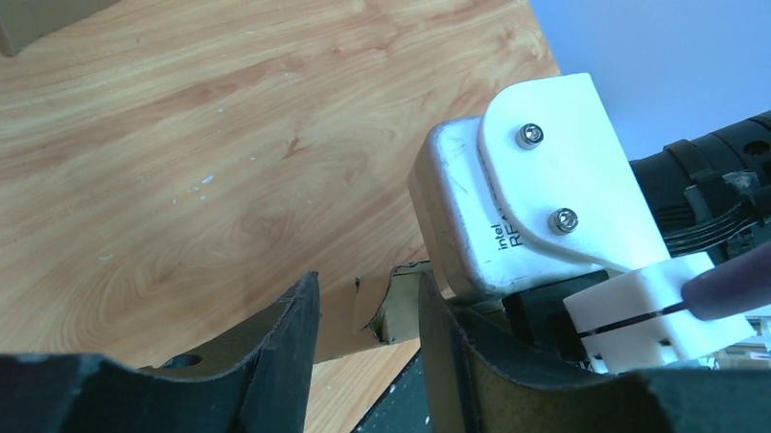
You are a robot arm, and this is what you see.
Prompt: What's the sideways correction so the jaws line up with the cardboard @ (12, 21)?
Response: I'd say 7 in to the left.

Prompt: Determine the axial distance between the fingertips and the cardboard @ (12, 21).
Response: 5 in or so.

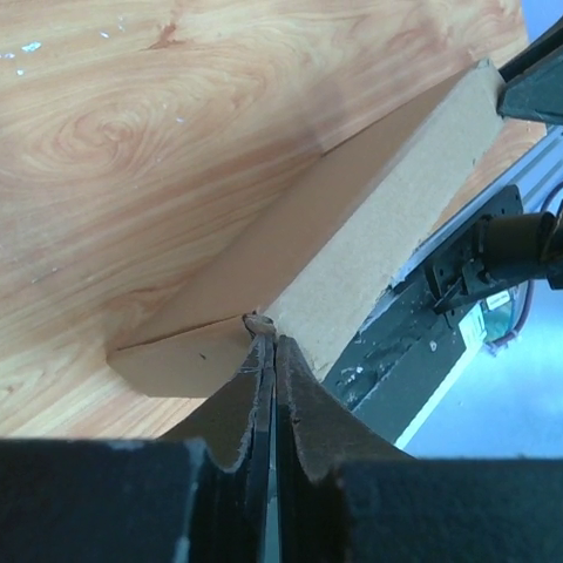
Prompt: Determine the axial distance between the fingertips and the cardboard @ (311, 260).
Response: 1 in or so.

